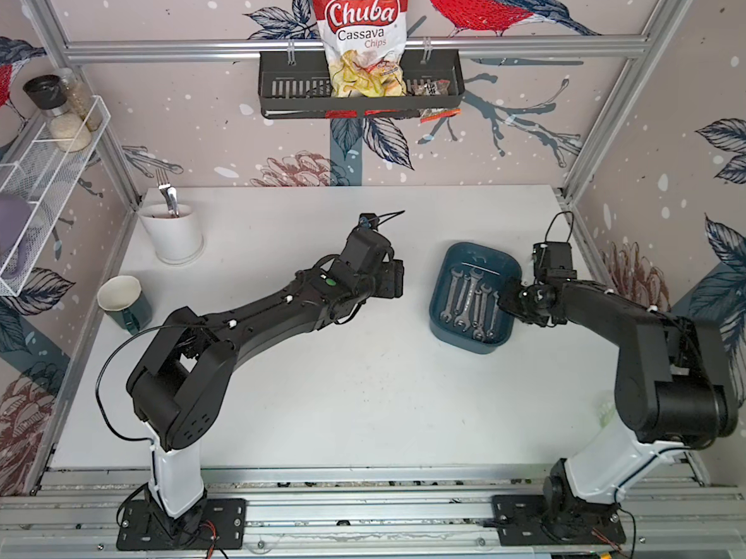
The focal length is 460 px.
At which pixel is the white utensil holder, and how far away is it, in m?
(177, 237), 1.024 m
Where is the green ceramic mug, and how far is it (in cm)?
(121, 295), 93.5 cm
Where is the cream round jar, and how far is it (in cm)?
(64, 126), 84.9 cm
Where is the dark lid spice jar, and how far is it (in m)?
(48, 97), 0.793 m
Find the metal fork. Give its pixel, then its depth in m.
(162, 180), 1.083 m
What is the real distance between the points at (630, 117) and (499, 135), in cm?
28.1
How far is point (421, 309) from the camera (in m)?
1.021
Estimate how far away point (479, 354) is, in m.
0.937
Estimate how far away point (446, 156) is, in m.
1.223
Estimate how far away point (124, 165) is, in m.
1.190
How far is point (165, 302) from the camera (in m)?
1.036
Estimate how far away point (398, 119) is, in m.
1.134
